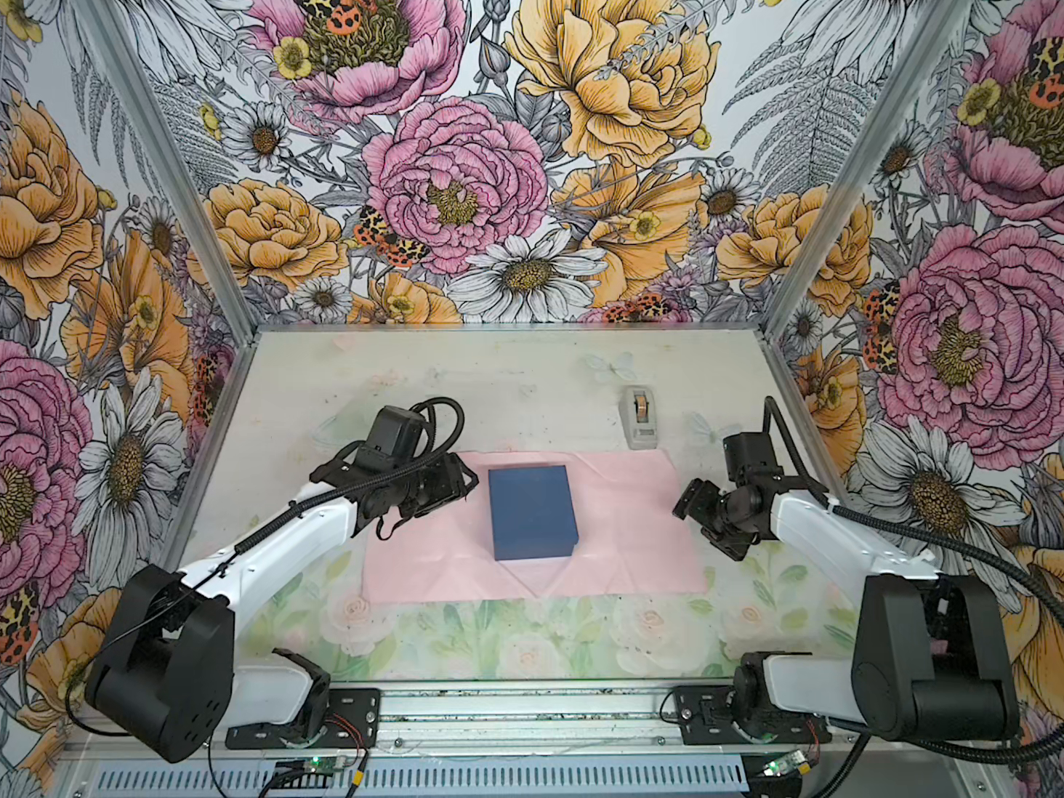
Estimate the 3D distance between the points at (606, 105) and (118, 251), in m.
0.82
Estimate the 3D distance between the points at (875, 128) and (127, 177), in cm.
122.2
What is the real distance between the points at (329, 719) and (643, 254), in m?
0.98
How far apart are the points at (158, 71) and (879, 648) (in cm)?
117.3
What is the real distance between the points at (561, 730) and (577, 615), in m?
0.15
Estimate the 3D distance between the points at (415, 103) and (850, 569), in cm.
88.1
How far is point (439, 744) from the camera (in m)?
0.74
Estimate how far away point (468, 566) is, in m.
0.89
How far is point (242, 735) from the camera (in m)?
0.74
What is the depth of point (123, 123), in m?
0.87
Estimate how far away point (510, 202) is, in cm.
105.3
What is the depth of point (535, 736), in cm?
74.8
